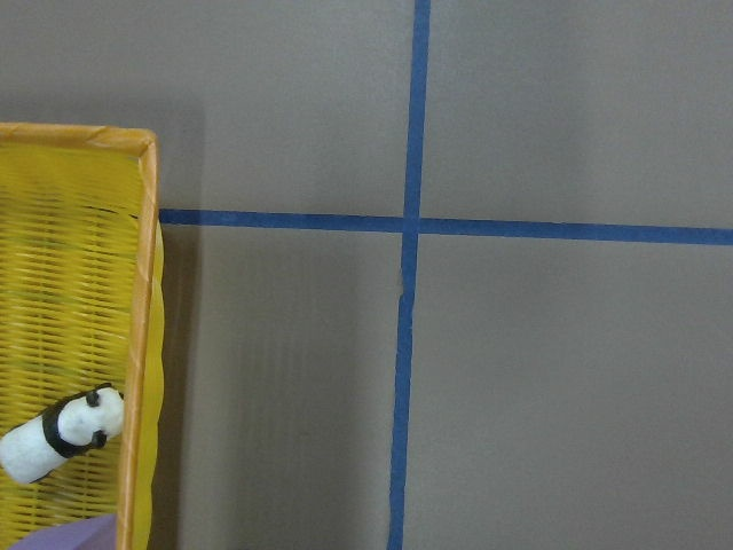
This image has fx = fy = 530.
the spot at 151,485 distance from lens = 35.2 centimetres
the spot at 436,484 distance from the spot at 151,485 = 18.9 centimetres
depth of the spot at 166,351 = 35.2 centimetres
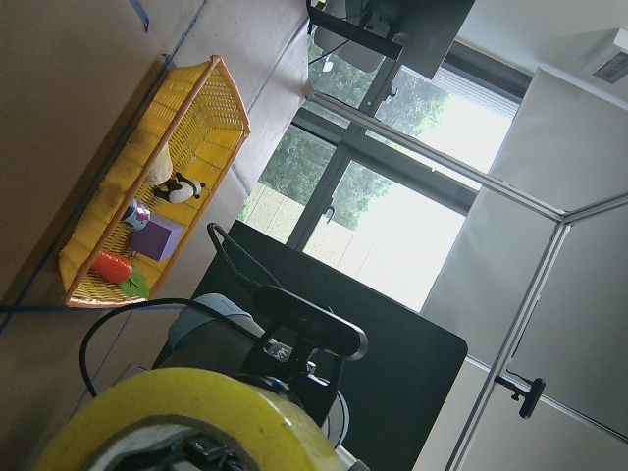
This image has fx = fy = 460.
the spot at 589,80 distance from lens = 254.0 centimetres
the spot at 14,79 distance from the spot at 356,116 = 112.3 centimetres
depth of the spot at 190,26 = 66.1 centimetres
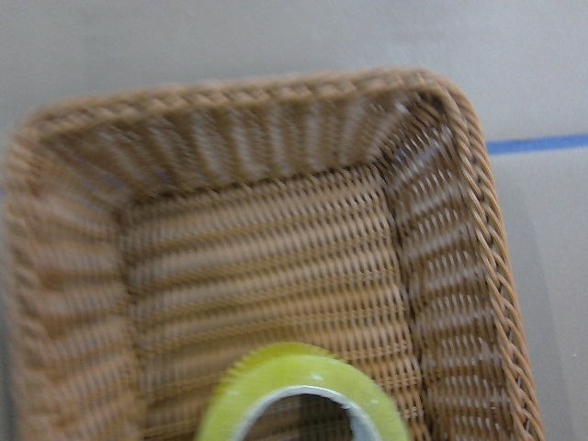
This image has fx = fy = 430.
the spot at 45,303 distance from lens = 19.8 centimetres
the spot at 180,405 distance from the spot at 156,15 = 25.1 centimetres
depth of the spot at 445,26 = 31.6 centimetres
